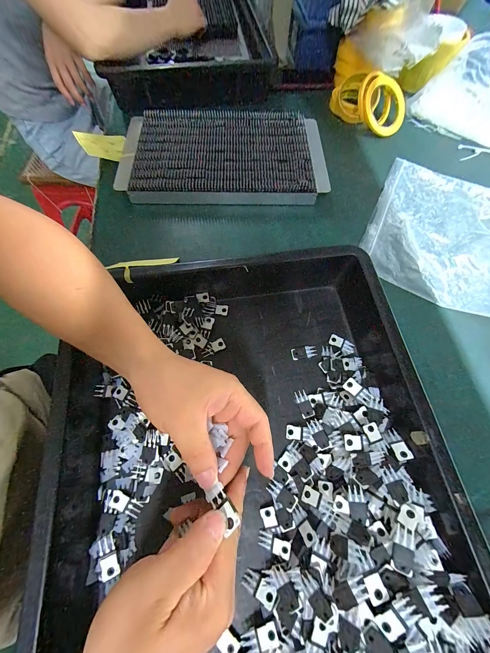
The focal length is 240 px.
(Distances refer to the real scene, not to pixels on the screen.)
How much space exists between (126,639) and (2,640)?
349mm

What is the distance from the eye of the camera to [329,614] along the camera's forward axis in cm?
20.5

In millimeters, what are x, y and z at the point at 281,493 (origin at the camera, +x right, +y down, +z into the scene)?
(40, 183, 267)

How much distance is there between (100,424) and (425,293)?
0.501 metres

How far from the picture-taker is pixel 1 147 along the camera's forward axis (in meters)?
1.713

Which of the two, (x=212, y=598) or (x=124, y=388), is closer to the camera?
(x=212, y=598)

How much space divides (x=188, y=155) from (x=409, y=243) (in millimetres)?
423

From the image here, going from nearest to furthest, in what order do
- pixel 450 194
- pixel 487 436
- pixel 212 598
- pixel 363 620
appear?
pixel 212 598 < pixel 363 620 < pixel 487 436 < pixel 450 194

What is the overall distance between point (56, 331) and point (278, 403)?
25.4 cm

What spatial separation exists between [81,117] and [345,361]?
35.12 inches

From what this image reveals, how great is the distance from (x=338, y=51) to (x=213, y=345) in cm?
77.4

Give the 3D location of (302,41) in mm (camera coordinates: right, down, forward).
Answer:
(155, -766, 655)

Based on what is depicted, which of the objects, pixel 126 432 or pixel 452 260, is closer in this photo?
pixel 126 432

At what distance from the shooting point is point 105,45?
50.0cm

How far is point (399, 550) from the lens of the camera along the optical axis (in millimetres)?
210

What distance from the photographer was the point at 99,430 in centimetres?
29.2

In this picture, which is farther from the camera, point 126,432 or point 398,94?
point 398,94

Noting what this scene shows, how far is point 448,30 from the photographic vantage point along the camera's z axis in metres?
0.582

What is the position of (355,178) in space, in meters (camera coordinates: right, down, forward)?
(0.227, -0.303, 0.501)

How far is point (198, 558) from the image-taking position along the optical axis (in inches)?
5.97

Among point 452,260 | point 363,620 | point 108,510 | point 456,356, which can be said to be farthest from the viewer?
point 452,260

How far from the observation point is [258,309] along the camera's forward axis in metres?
0.358

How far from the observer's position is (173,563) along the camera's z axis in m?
0.150
